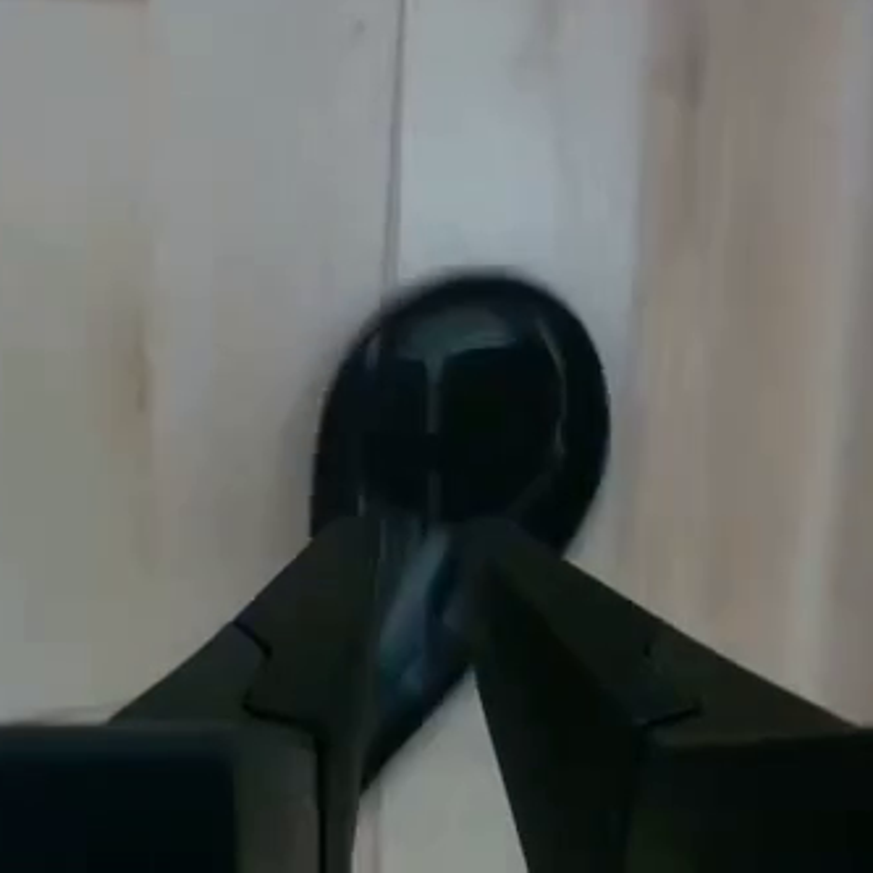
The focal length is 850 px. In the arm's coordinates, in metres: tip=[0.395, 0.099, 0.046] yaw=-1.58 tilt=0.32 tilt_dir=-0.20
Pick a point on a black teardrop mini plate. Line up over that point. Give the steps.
Black teardrop mini plate: pixel (454, 415)
Going straight down, the gripper lands at: (387, 507)
Gap right in the picture ≈ 0.012 m
Gap up in the picture ≈ 0.015 m
Picture right, in the arm's axes = (cos(yaw), sin(yaw)) = (cos(-1.58), sin(-1.58)) = (-0.009, -1.000)
Picture up, in the arm's axes = (-sin(yaw), cos(yaw)) = (1.000, -0.009)
Move = gap right × picture right + gap up × picture up = 0.012 × (-0.009, -1.000) + 0.015 × (1.000, -0.009) = (0.015, -0.012) m
Target = tip + move = (0.395, 0.099) + (0.015, -0.012) = (0.410, 0.087) m
Length of the move = √(0.015² + (-0.012)²) = 0.019 m
Lined up already (within 0.02 m)? 0.019 < 0.02, so yes
